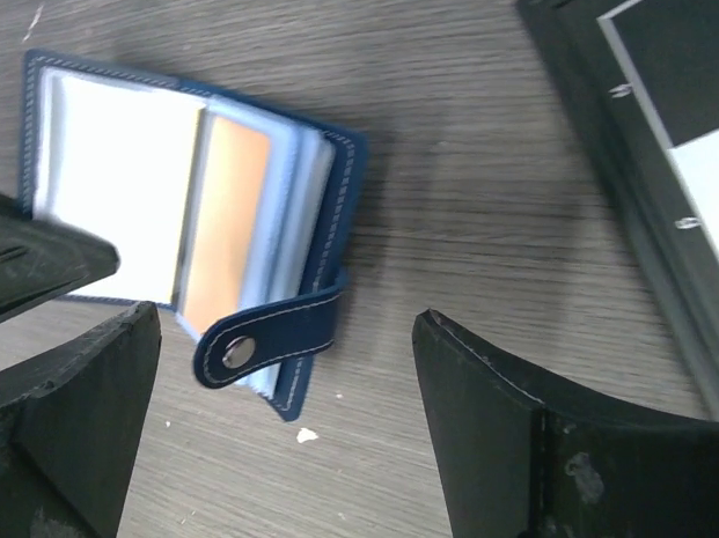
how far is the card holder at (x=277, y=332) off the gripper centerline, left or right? Left: 0.1 inches.
